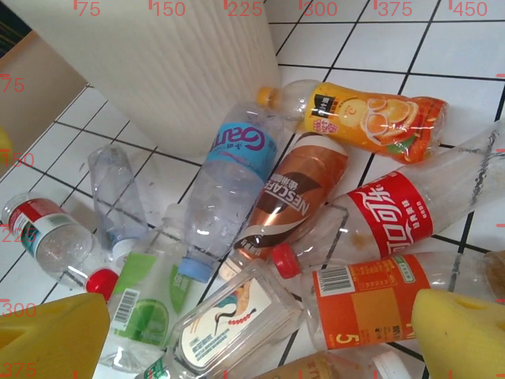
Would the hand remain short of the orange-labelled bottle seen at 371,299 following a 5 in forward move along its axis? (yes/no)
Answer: No
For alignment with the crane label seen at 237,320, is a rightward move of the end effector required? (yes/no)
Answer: No
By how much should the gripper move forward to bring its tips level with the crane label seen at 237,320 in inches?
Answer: Approximately 3.9 in.
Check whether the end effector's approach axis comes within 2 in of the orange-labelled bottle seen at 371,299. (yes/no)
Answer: No
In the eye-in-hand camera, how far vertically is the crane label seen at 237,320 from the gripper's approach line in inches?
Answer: About 4.6 in down.
